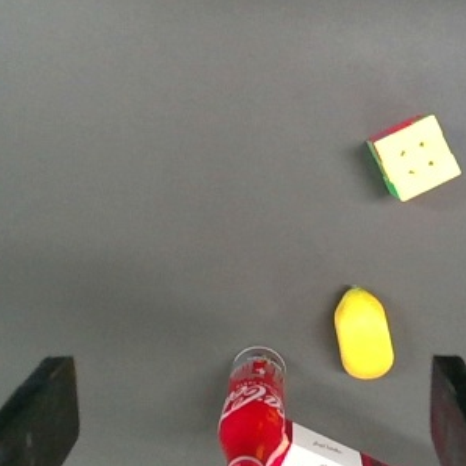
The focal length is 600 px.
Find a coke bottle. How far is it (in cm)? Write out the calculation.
Pixel: (252, 421)
Opposite edges: (219, 431), (283, 428)
Size in pixels = sqrt((283 - 219)**2 + (431 - 428)**2) = 64 px
True size ~ 4.9 cm
Depth = focal length * true size / size in pixels = 600 * 4.9 / 64 = 45.9 cm
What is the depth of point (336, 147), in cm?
56.6
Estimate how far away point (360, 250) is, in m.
0.574
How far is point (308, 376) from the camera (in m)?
0.582
